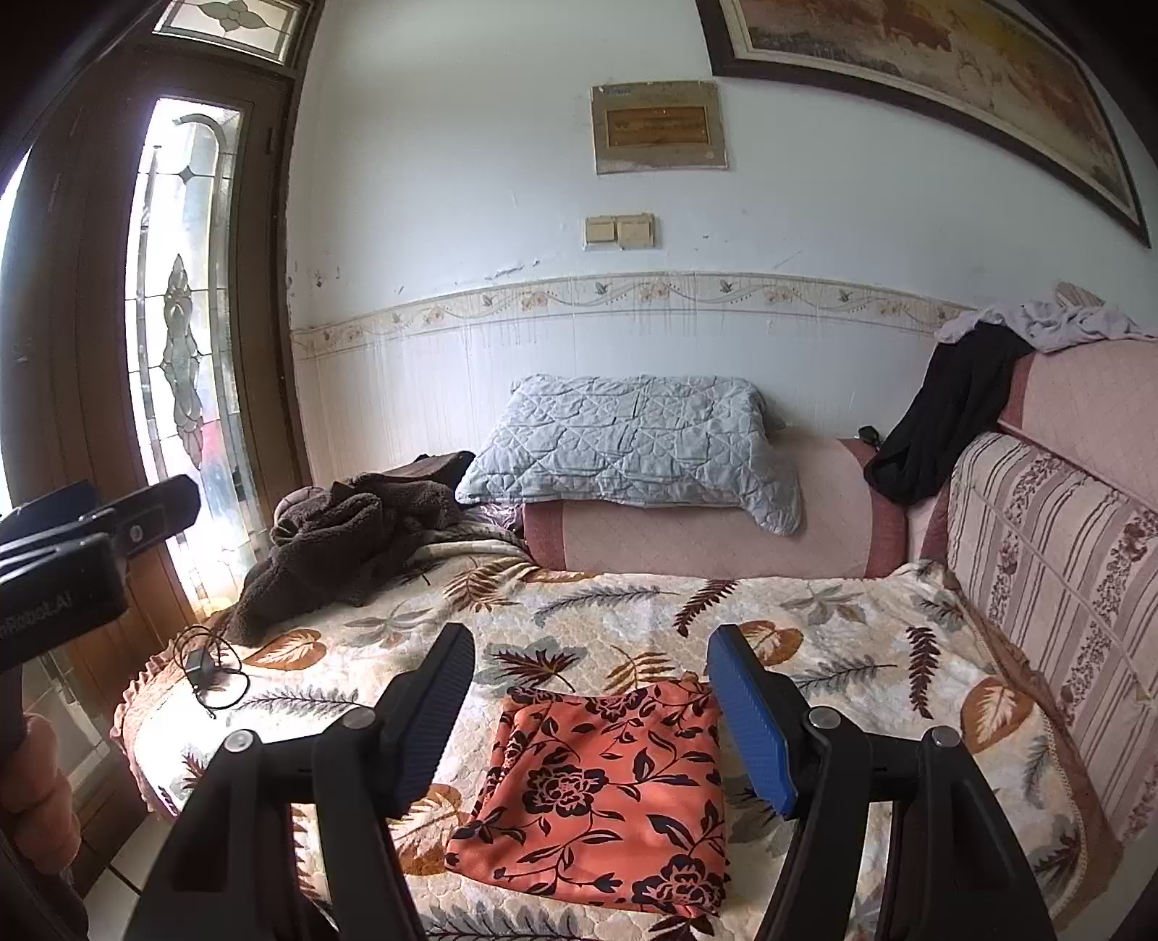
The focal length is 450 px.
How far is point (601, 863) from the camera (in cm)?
26.8
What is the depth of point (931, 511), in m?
0.695
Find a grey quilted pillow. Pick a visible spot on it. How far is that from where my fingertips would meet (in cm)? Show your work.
Where the fingertips would meet: at (591, 632), depth ≈ 12.9 cm
Grey quilted pillow: at (641, 439), depth ≈ 77.7 cm
Ahead = object depth - fingertip depth = 77.7 - 12.9 = 64.8 cm
Right of the fingertips ≈ 9.5 cm
Down from the fingertips ≈ -16.1 cm
Distance = sqrt(ahead^2 + right^2 + down^2) = sqrt(64.8^2 + 9.5^2 + (-16.1)^2) = 67.4 cm
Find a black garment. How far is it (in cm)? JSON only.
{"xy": [959, 403], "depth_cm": 60.4}
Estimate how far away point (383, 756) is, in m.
0.072
